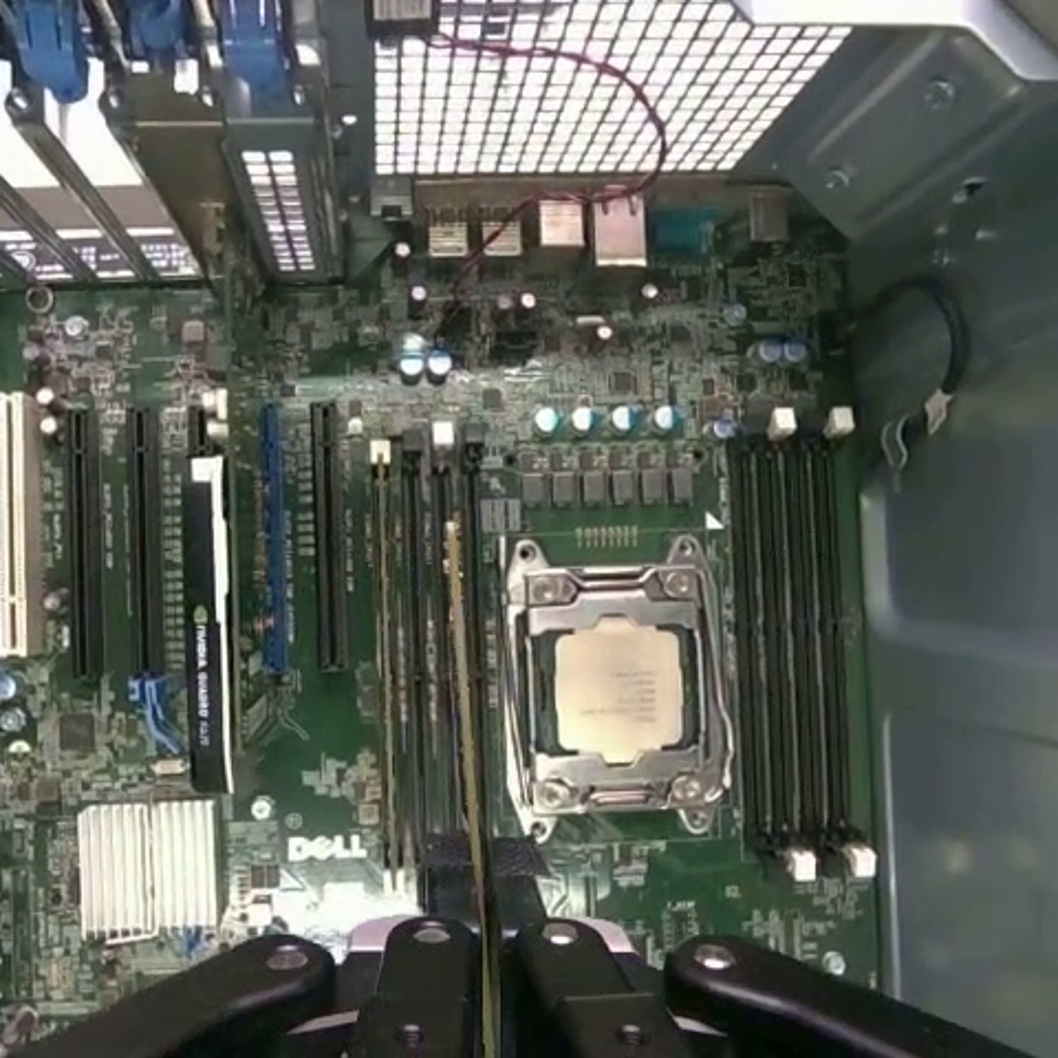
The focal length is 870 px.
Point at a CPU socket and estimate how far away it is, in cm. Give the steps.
Location: (616, 715)
Opposite edges: (609, 566), (622, 811)
Size in the image = sqrt((622 - 609)^2 + (811 - 566)^2) = 245 px
Actual size ≈ 8.3 cm
Distance = focal length * actual size / size in the image = 870 * 8.3 / 245 = 29.5 cm
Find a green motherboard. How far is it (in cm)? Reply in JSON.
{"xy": [596, 402], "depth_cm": 30.4}
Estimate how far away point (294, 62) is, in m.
0.188
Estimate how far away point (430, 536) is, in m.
0.298
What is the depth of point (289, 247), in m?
0.269
